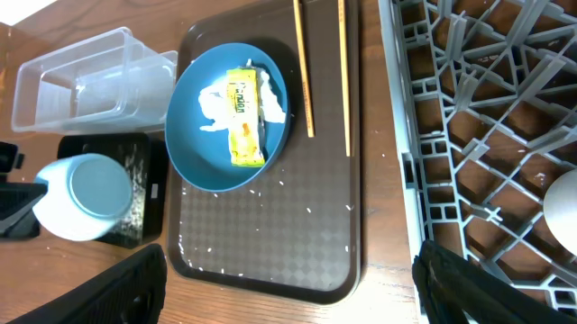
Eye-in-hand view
I'd like the distance from the camera to the black tray located at (90,147). Answer: 0.534 m
Is it the case that the surface at (438,175) lies farther from the camera than the surface at (211,20)? Answer: no
Identify whichever of the surface at (122,95) and the surface at (487,235) lies farther from the camera. Answer: the surface at (122,95)
Q: distance between the black tray located at (90,147) and the surface at (60,288)? Answer: 0.306 m
